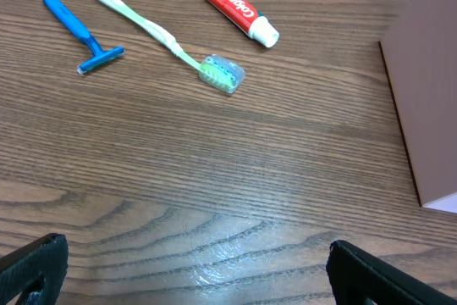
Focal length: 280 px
Operator: To narrow the gap between the blue razor at x=102, y=56 and the toothbrush at x=221, y=72 by nudging only the toothbrush at x=221, y=72, which side of the toothbrush at x=221, y=72 do you touch, right or left, in the camera's view?
Robot: right
Operator: Explaining to a person looking back at the camera: is the blue razor at x=102, y=56 on their left or right relative to the toothbrush at x=221, y=72?
Robot: right
Operator: If your eyes travel up the frame, which of the toothpaste tube at x=249, y=25 or the toothbrush at x=221, y=72 is the final one they meet?
Robot: the toothpaste tube
